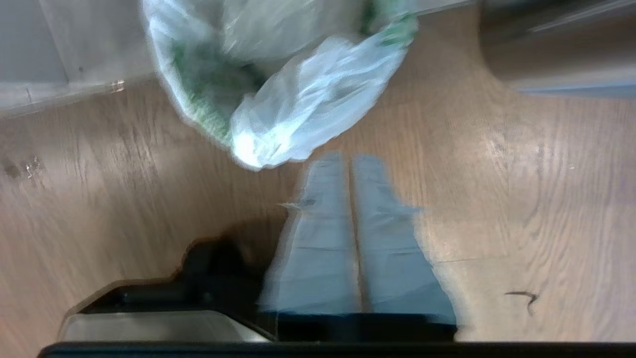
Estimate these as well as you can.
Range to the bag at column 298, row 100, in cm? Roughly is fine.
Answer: 25 centimetres.
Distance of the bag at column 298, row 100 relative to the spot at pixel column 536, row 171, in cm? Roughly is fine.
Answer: 47 centimetres.
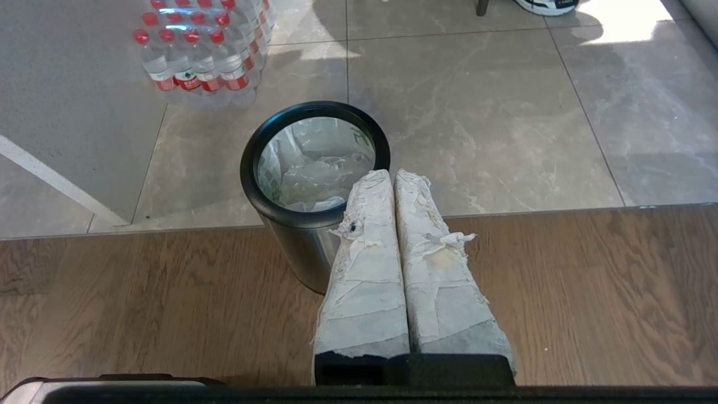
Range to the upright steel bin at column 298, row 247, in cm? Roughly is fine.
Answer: 53 centimetres.
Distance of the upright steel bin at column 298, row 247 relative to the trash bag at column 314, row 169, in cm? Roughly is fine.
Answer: 12 centimetres.
